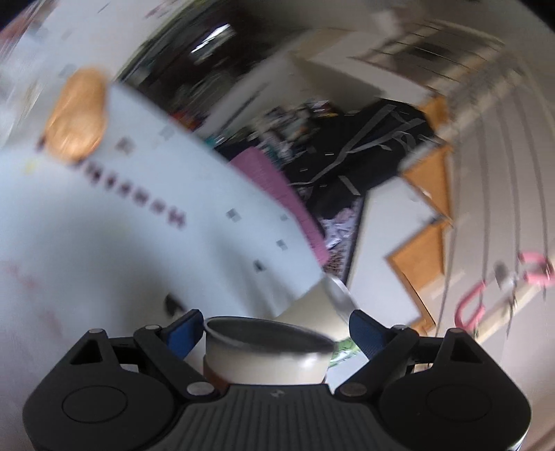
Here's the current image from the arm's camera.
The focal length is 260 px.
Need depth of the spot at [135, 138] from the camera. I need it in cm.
34.1 cm
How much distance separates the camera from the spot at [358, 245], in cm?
89.7 cm
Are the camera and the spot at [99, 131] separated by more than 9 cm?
Yep
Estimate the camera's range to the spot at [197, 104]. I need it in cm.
287.9 cm
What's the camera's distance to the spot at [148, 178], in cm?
31.1 cm
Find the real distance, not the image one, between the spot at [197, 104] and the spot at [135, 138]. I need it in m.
3.198 m
